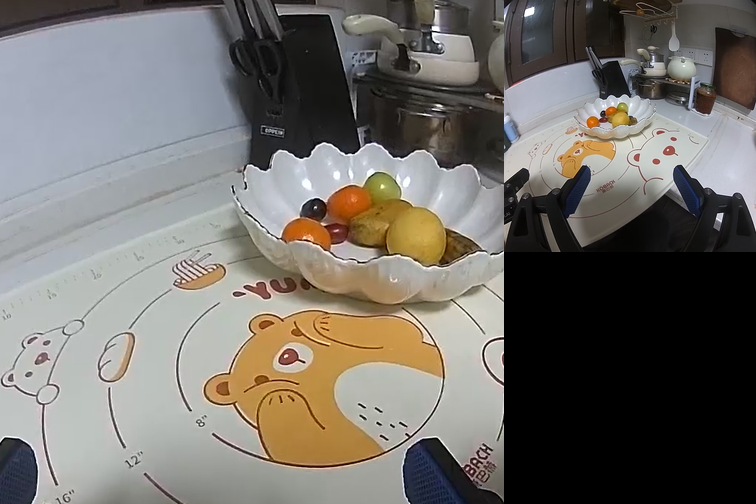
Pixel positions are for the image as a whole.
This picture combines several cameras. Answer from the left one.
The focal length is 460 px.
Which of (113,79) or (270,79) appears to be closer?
(113,79)

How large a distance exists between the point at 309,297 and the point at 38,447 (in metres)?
0.25

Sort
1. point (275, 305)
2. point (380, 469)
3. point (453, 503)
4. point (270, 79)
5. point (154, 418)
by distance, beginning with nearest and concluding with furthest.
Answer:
point (453, 503)
point (380, 469)
point (154, 418)
point (275, 305)
point (270, 79)

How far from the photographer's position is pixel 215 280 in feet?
1.36

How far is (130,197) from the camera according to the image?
0.57m

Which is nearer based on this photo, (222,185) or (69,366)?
(69,366)

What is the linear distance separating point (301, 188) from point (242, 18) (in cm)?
24.1

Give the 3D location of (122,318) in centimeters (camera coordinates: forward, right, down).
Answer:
(36.7, -10.9, 5.5)

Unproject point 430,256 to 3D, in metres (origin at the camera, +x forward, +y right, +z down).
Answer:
(0.369, 0.153, 0.001)

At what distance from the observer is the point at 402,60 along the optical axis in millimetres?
644

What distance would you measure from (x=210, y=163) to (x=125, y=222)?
0.17 meters

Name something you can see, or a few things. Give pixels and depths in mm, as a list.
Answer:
- white scalloped bowl (484,204): 443 mm

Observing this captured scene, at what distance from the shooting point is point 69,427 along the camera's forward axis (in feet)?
0.87

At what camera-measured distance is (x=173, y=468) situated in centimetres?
23.9

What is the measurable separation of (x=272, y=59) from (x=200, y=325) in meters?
0.37

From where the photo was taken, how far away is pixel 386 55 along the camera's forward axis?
682mm

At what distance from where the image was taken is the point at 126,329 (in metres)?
0.36

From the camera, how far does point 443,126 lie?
0.65 meters
